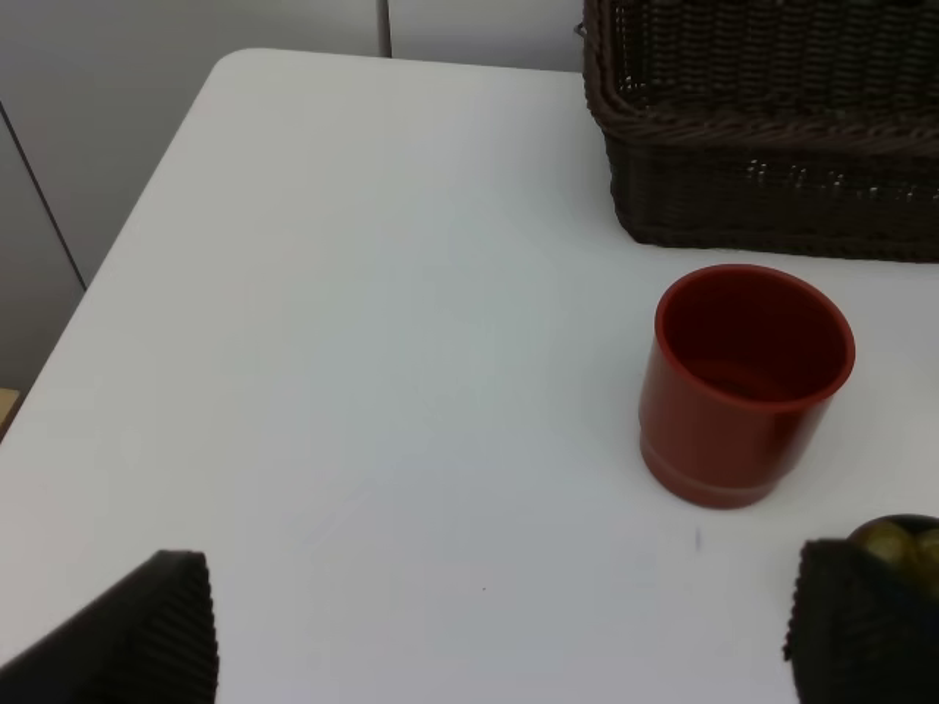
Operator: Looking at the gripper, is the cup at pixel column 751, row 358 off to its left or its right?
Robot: Right.
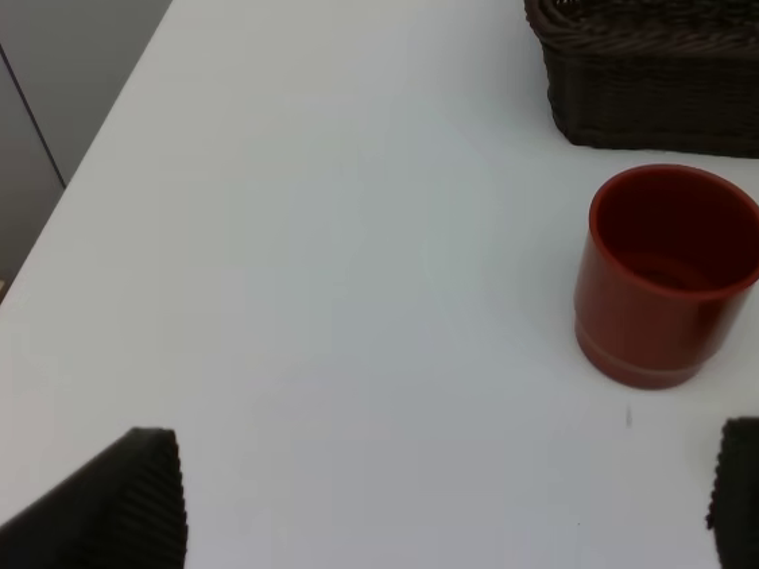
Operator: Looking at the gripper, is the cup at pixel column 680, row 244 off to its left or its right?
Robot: Right.
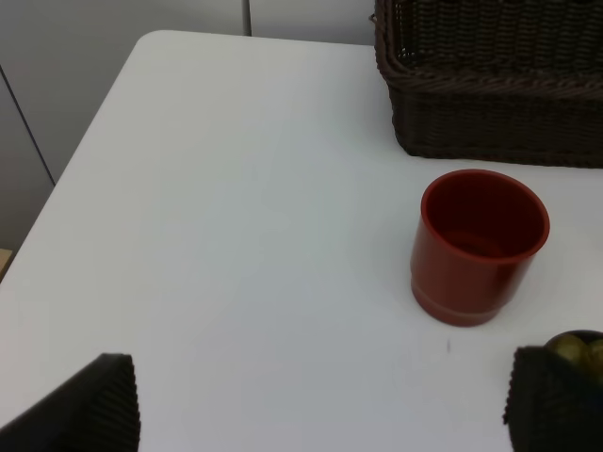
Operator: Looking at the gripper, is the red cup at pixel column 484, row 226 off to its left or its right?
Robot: Right.
